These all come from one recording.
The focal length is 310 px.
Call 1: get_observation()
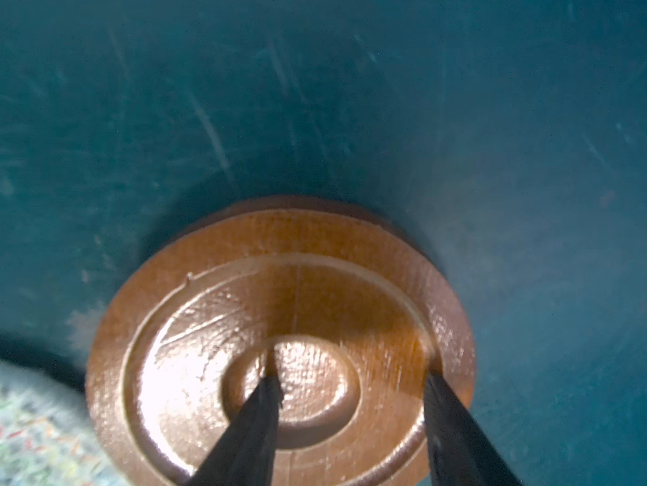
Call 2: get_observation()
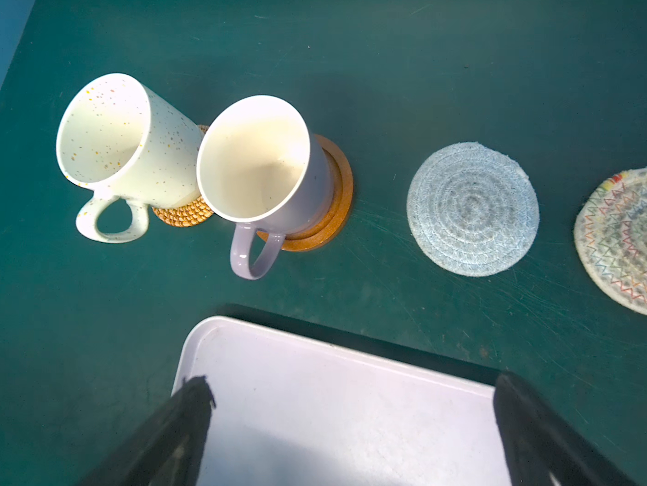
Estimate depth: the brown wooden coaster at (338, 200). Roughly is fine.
283 millimetres

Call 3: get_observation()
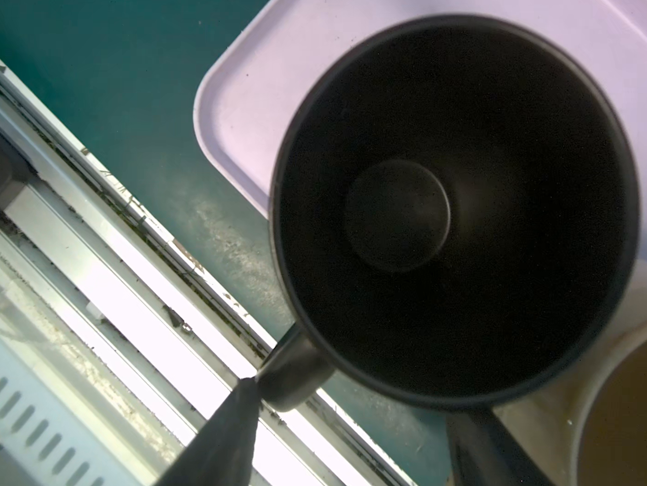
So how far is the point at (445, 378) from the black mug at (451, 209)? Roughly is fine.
88 millimetres

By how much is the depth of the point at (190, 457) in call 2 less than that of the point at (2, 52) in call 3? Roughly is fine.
96 millimetres

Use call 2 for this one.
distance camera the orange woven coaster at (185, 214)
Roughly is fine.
333 millimetres

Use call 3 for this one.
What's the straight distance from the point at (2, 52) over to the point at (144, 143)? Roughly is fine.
100 millimetres

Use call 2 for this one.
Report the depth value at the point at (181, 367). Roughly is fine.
302 millimetres

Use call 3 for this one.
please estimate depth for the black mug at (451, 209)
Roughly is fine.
151 millimetres

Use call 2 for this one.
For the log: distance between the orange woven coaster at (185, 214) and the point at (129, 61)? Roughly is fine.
220 millimetres

